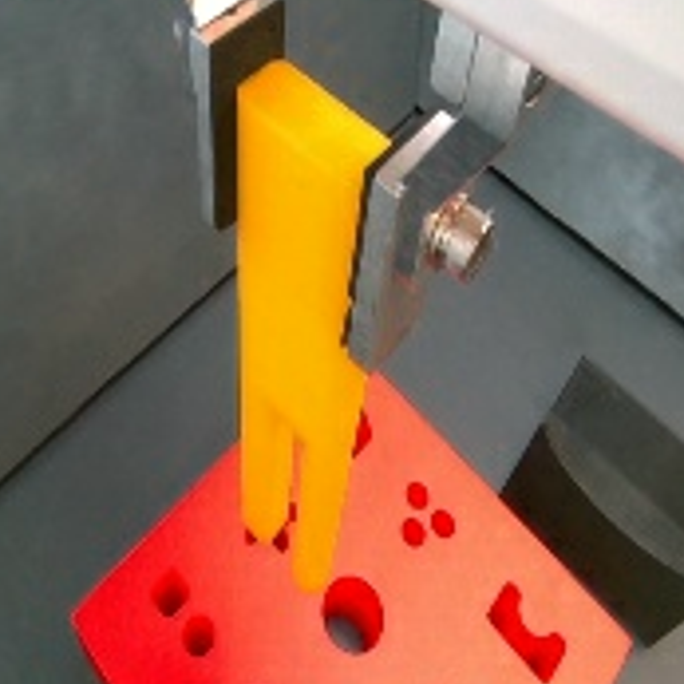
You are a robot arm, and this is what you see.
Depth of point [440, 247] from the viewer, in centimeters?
It's 12.1 cm away.

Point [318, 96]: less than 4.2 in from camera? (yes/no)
No

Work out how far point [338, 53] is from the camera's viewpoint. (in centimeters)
Estimated at 59.2 cm.

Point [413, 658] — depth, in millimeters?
Maybe 345 mm.

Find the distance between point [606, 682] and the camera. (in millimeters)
Its depth is about 358 mm.

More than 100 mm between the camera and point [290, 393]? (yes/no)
Yes

